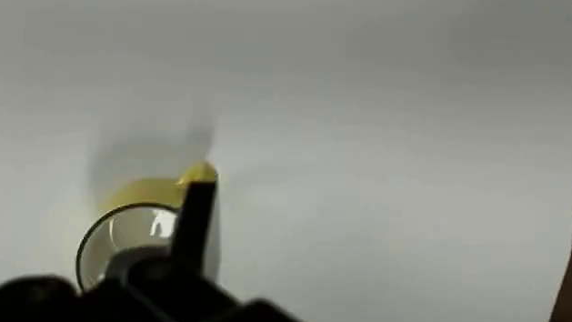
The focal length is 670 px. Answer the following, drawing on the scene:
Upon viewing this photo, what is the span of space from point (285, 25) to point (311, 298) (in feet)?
0.81

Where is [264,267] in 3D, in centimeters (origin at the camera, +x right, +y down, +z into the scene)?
(-1.9, 9.4, 59.1)

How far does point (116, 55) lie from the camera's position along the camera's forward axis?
0.52 metres

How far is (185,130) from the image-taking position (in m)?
0.55

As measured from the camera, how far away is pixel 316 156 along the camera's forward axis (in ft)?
1.87

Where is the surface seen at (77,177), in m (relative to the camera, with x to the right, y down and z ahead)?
(-0.169, 0.013, 0.540)

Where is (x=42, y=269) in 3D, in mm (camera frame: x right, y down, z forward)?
(-202, 90, 556)

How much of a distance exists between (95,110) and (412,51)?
10.44 inches

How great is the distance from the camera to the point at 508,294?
644mm

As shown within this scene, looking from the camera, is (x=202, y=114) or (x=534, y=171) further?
(x=534, y=171)

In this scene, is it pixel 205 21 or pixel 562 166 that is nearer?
pixel 205 21

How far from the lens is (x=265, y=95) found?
0.55m

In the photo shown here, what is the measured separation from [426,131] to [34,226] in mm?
339

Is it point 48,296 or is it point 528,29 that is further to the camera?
point 528,29

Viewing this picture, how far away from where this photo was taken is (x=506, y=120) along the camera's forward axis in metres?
0.59

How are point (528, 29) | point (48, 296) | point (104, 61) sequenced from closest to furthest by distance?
point (48, 296)
point (104, 61)
point (528, 29)

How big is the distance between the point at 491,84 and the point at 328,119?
0.15 m

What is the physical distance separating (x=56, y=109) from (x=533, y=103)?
1.333 feet

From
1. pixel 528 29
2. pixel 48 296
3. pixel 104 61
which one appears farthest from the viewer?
pixel 528 29

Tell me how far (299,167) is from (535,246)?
24.3cm

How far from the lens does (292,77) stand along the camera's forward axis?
54.8 cm

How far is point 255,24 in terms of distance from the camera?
20.89 inches

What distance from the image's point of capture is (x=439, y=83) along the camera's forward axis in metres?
0.57
